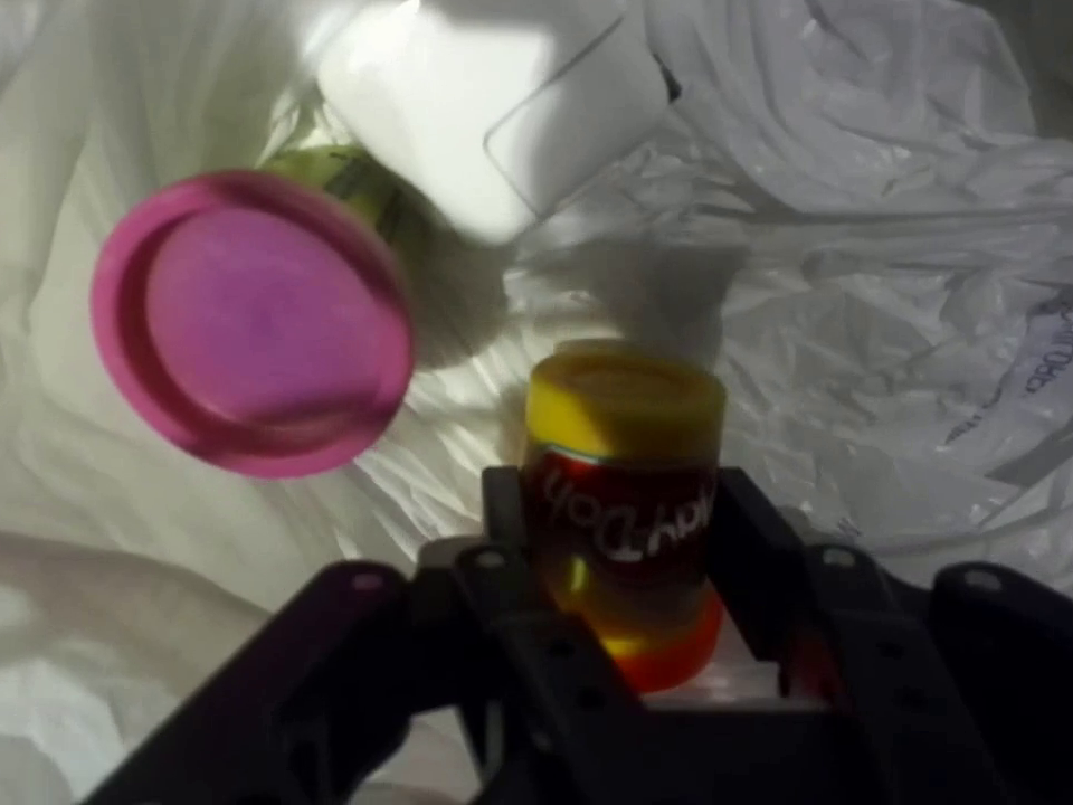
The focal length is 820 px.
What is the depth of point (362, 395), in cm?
12.9
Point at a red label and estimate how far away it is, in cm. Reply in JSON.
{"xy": [625, 512], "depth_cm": 14.2}
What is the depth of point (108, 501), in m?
0.219
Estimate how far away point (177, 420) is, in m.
0.133
